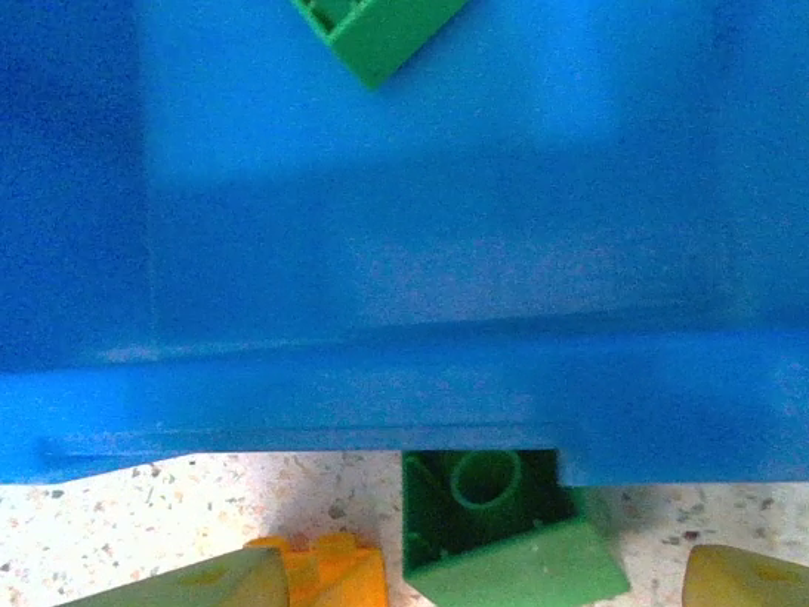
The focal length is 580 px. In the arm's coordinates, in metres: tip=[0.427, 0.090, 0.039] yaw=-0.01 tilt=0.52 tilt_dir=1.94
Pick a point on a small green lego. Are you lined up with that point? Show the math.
Small green lego: at (505, 547)
Going straight down, the gripper lands at: (484, 576)
Offset right in the picture ≈ 0.004 m
Offset up in the picture ≈ 0.006 m
Picture right, in the arm's axes = (cos(yaw), sin(yaw)) = (cos(-0.01), sin(-0.01)) = (1.000, -0.010)
Picture up, in the arm's axes = (-sin(yaw), cos(yaw)) = (0.010, 1.000)
Move = offset right * picture right + offset up * picture up = 0.004 * (1.000, -0.010) + 0.006 * (0.010, 1.000) = (0.004, 0.006) m
Goal = tip + move = (0.427, 0.090) + (0.004, 0.006) = (0.431, 0.096) m
Length of the move = sqrt(0.004^2 + 0.006^2) = 0.007 m
Lined up (within 0.02 m)? 0.007 < 0.02, so yes
